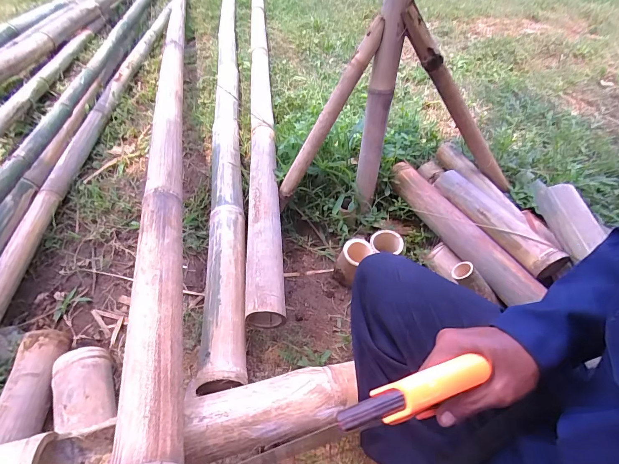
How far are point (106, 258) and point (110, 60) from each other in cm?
96.0

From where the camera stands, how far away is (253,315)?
586mm

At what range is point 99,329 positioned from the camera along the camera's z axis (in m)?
0.731

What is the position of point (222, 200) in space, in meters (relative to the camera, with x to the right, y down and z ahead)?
(-0.213, -0.076, 0.818)

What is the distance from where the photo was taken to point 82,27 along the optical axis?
1.536 m

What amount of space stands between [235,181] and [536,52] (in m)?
1.582

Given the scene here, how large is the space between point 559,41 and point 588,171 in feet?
3.327

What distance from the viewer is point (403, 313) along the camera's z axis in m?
0.513

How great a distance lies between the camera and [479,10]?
1865 mm

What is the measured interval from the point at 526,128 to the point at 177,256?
1.213m

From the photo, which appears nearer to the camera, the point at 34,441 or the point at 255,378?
the point at 34,441

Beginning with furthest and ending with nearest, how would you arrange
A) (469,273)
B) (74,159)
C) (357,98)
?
1. (357,98)
2. (74,159)
3. (469,273)

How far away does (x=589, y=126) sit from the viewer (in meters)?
1.209

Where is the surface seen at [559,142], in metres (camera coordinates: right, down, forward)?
(0.834, -0.300, 1.115)

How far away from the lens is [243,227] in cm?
79.1

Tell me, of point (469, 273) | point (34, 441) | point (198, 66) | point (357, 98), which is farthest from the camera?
point (198, 66)

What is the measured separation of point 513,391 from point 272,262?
1.474 ft

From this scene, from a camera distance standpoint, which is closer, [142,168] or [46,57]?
[142,168]

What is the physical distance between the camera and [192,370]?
0.685 meters

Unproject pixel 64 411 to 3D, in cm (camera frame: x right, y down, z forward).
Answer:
(-39.5, 28.9, 53.9)

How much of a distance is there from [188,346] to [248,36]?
158.2 cm

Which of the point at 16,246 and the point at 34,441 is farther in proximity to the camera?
the point at 16,246

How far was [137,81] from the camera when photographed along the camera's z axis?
1.455 meters
